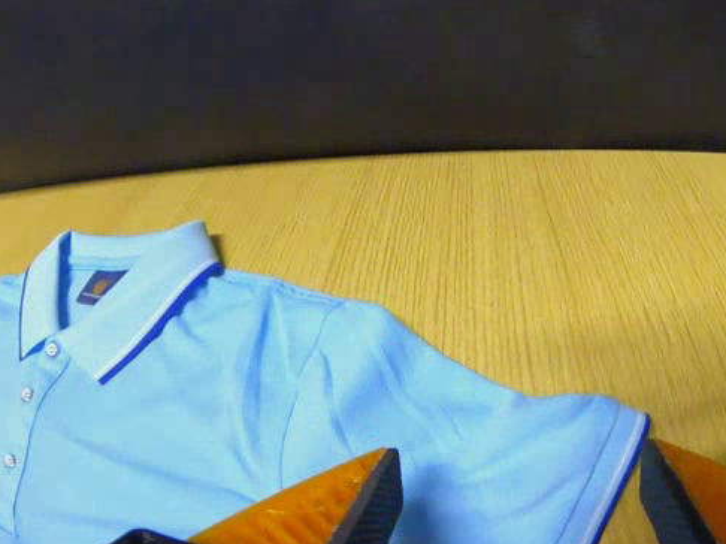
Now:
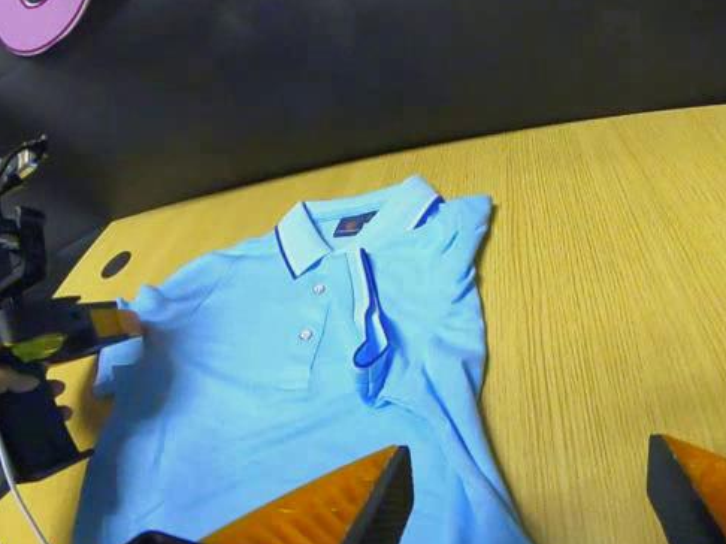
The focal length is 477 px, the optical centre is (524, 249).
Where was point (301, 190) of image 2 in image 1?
[87, 210]
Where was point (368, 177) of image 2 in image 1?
[157, 204]
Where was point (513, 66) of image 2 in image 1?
[379, 52]
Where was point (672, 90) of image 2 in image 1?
[629, 121]
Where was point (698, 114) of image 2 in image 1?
[661, 163]
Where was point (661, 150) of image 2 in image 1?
[593, 221]
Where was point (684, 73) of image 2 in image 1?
[653, 99]
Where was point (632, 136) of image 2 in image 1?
[551, 189]
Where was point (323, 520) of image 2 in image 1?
on the gripper
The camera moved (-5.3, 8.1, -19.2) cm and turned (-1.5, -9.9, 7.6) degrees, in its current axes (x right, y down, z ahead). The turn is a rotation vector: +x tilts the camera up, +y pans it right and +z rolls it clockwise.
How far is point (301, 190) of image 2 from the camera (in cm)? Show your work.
Match in image 1: (87, 210)
Lens distortion: too large to triangulate
Estimated depth ≈ 52.4 cm
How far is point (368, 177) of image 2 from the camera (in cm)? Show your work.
Match in image 1: (157, 204)
Lens distortion: too large to triangulate
Estimated depth ≈ 52.1 cm
